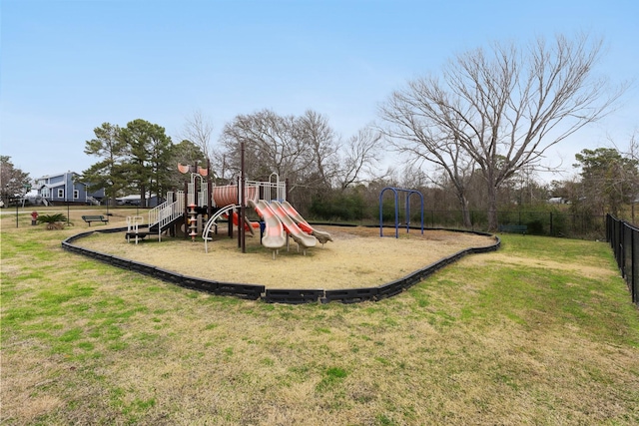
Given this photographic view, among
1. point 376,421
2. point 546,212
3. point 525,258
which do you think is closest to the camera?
point 376,421

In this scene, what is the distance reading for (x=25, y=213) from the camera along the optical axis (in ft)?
75.8

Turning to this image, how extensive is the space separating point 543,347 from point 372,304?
2.07m

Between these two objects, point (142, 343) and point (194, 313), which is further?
point (194, 313)

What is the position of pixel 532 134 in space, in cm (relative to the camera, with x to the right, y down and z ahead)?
(1166, -432, 1595)

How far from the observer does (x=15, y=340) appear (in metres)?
3.20

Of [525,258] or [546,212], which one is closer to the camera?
[525,258]

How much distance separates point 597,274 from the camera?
6617 millimetres

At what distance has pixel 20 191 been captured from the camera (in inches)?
1491

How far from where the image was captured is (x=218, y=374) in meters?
2.60

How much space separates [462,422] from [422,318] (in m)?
1.95

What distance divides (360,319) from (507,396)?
182 centimetres

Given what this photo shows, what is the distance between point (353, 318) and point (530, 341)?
2046 mm

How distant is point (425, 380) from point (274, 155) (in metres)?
24.2

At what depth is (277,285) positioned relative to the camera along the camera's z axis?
5277 millimetres

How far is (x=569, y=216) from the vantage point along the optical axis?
48.0 ft

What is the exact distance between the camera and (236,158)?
25188mm

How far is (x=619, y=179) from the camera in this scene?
488 inches

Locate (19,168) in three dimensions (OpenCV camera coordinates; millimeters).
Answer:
(-40147, -6012, 39000)

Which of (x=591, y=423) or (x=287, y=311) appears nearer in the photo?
(x=591, y=423)

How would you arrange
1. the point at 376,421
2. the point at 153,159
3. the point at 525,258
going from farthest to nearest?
the point at 153,159, the point at 525,258, the point at 376,421

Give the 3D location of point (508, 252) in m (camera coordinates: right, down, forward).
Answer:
(6.30, 1.33, 9.70)

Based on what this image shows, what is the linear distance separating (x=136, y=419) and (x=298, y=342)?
5.18 ft
